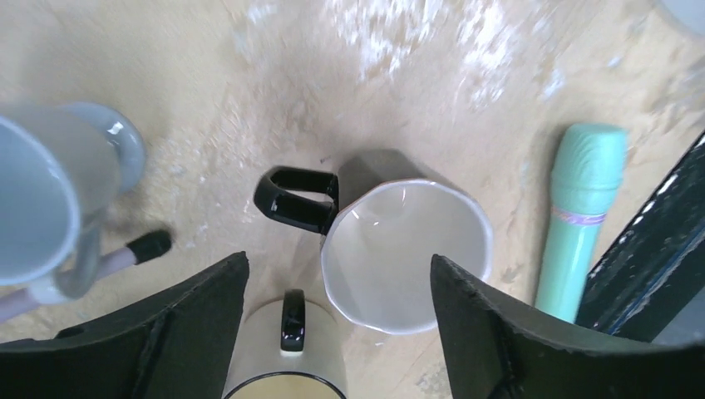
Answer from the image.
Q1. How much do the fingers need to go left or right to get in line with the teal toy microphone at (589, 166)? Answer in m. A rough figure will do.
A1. 0.17 m right.

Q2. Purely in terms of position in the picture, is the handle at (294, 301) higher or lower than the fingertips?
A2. Lower.

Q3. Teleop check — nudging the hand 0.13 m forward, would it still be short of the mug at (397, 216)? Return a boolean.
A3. False

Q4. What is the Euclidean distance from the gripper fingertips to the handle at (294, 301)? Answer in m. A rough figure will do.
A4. 0.10 m.

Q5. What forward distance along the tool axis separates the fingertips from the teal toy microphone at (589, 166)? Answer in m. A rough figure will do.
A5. 0.10 m.

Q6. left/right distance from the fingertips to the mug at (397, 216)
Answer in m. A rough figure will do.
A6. 0.04 m right.

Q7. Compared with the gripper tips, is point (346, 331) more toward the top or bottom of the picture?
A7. Bottom.

